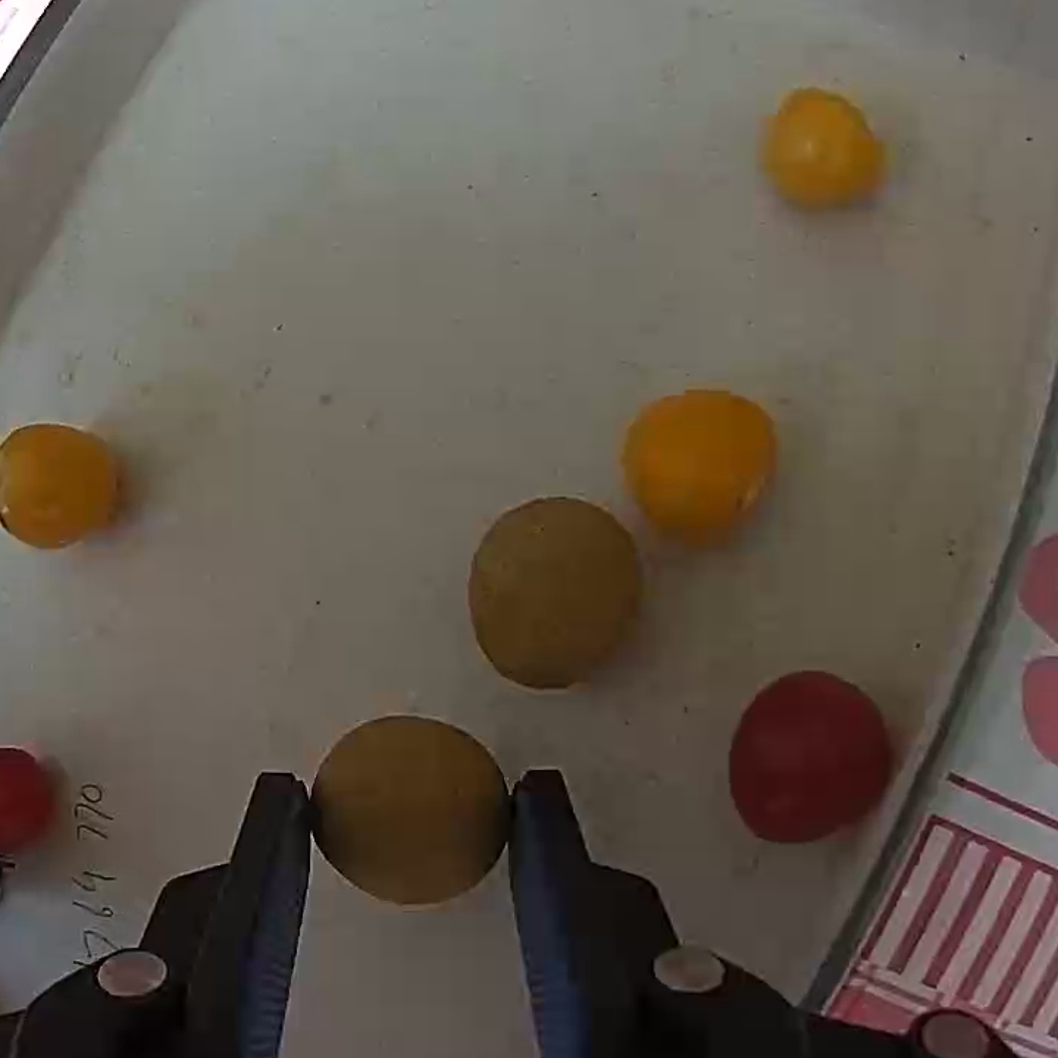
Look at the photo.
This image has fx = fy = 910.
Could you tell me the width of the orange fruit seen at column 700, row 451? Give it in mm. Leave out the unit. Answer: 20
The brownish-yellow round fruit seen at column 406, row 795 is how far from the orange fruit seen at column 700, row 451? Give it in mm. Leave out the unit. Answer: 61
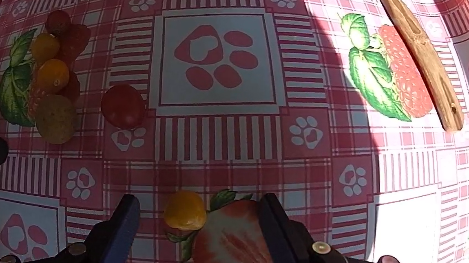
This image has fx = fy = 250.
Could you tell me the width of the yellow tomato seen at column 184, row 212? Give it in mm. Leave out the unit. Answer: 18
